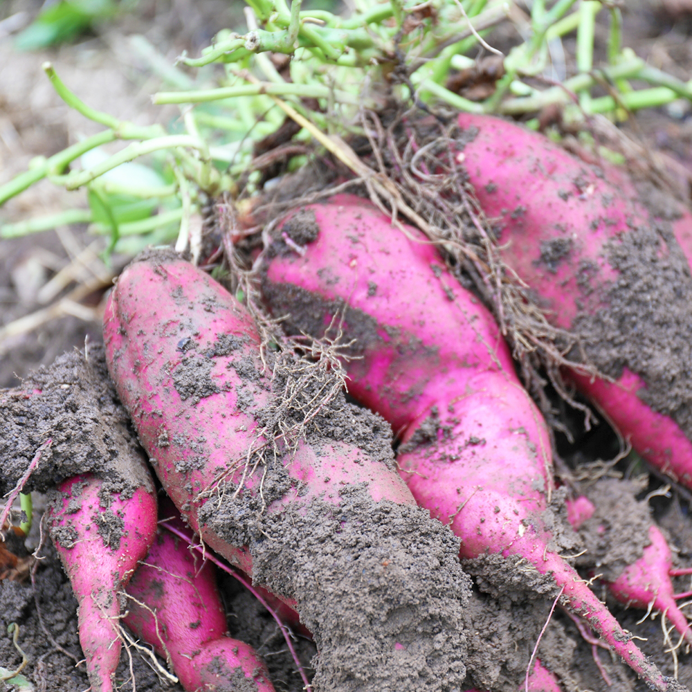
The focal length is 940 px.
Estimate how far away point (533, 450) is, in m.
0.357
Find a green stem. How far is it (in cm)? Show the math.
Position in the image: (256, 92)
Endpoints: (154, 94), (370, 100)
Size in pixels = sqrt((370 - 154)**2 + (100 - 94)**2) = 216 px
Actual size ~ 8.8 cm
Depth = focal length * actual size / size in pixels = 940 * 8.8 / 216 = 38.3 cm
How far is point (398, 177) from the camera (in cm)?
40.0
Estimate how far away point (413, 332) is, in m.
0.369
